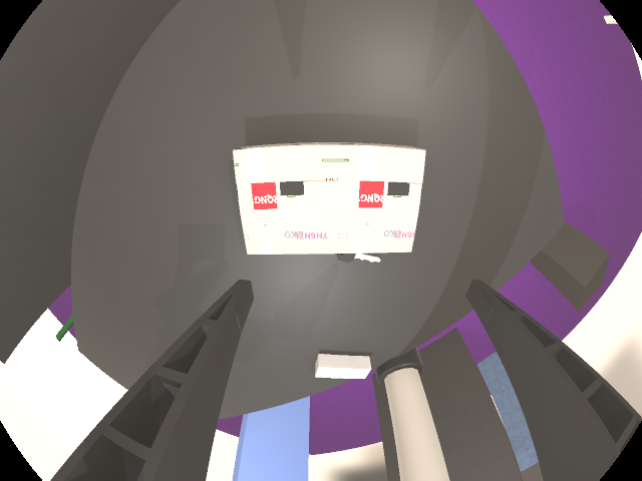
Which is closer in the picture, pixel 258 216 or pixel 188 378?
pixel 188 378

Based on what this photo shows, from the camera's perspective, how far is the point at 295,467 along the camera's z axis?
1.056 meters

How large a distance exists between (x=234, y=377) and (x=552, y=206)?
64.3cm

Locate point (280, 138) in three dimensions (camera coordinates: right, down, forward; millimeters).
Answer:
(-37, -93, 193)

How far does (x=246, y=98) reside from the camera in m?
0.174

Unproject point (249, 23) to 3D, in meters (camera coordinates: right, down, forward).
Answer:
(-0.066, -0.201, 0.136)

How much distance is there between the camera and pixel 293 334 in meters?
0.312

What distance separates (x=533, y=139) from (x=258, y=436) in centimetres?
184.7

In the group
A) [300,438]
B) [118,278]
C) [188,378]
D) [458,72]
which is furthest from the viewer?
[300,438]

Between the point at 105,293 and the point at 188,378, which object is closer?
the point at 188,378

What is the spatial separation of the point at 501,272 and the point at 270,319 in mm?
347

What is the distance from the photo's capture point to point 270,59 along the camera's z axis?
0.157 m

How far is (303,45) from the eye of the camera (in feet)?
0.496

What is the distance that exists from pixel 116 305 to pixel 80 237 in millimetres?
146

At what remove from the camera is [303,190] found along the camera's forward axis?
0.592ft

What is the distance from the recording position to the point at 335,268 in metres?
0.258

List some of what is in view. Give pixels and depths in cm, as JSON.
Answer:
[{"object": "box", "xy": [328, 197], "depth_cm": 18.3}, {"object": "block", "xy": [342, 366], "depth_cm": 31.9}, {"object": "key", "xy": [360, 257], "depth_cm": 24.8}]

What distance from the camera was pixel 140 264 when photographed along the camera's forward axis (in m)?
0.257
